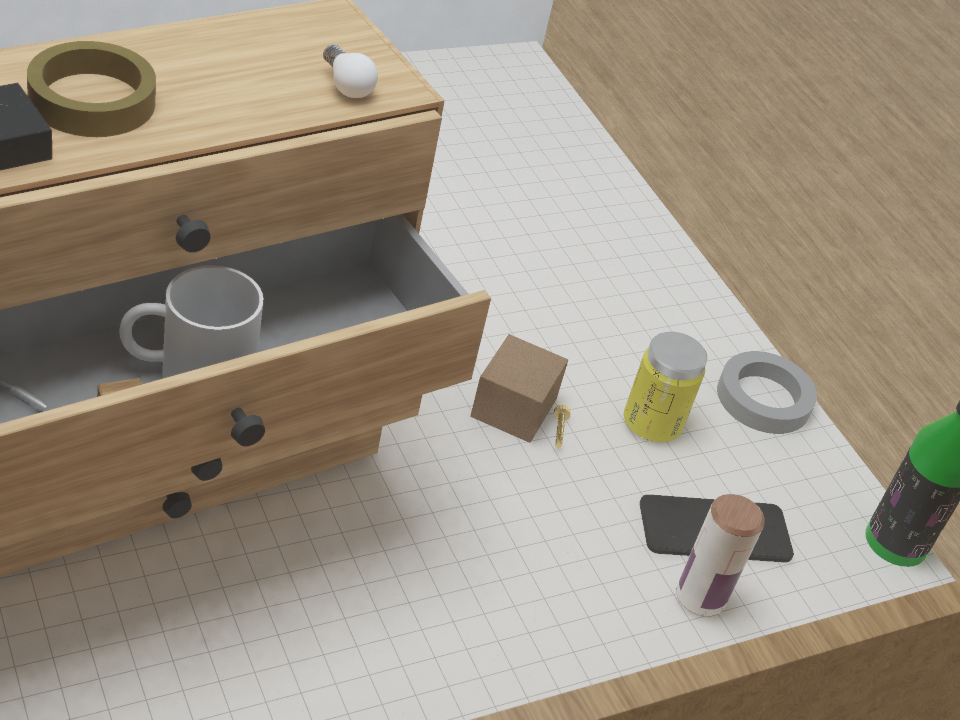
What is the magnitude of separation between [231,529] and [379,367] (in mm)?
303

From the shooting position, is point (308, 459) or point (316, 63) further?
point (308, 459)

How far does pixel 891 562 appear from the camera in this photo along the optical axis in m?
1.585

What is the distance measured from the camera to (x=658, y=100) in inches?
133.66

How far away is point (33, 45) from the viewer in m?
1.226

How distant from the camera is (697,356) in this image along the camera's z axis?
5.247 feet

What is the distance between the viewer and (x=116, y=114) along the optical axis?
1145 millimetres

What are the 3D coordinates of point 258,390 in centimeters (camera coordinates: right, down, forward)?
(-17.9, 2.5, 119.3)

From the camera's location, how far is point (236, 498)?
4.849 ft

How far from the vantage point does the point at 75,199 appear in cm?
111.6

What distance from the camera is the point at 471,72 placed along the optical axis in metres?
2.144

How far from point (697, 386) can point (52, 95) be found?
76.9 cm

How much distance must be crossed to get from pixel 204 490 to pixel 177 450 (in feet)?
0.853

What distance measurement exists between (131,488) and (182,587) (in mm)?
149

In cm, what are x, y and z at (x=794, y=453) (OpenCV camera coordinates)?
(35.8, 10.6, 168.3)

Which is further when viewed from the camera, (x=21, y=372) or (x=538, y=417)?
(x=538, y=417)

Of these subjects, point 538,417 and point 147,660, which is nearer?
point 147,660
